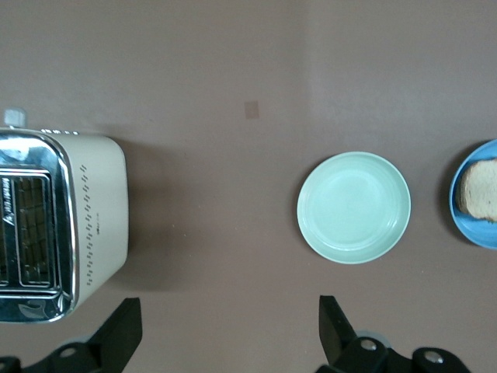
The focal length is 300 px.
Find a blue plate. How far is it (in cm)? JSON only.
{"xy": [480, 231], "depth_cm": 53.6}
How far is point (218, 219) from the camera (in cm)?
54.9
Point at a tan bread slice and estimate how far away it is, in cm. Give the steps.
Location: (477, 188)
Opposite edges: (476, 162), (476, 217)
Apparent size = 217 - 162 = 55 px
Real size ≈ 9.6 cm
Distance = focal length · real size / apparent size = 300 · 9.6 / 55 = 52.4 cm
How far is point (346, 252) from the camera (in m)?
0.55
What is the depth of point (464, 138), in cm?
52.6
